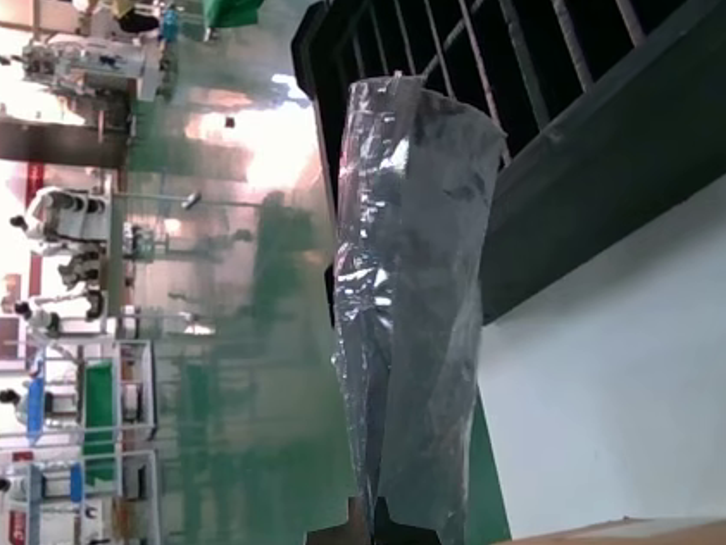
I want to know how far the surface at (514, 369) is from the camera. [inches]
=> Approximately 24.6 in.
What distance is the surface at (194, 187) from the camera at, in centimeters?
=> Depth: 532.1 cm.
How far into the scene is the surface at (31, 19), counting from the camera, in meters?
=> 6.696 m from the camera.
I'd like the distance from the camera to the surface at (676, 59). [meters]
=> 0.317 m or so.
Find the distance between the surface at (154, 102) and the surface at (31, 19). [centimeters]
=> Approximately 151.6 cm.
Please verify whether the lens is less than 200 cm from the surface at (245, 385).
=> no
